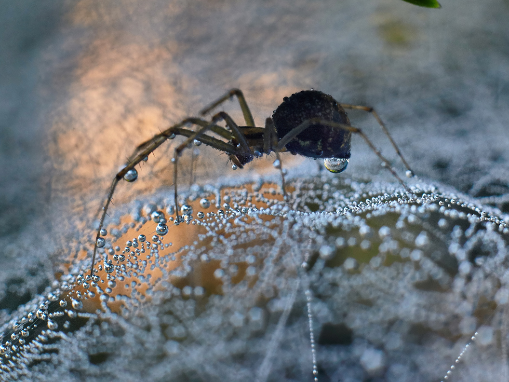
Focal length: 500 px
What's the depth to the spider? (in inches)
around 0.8 inches
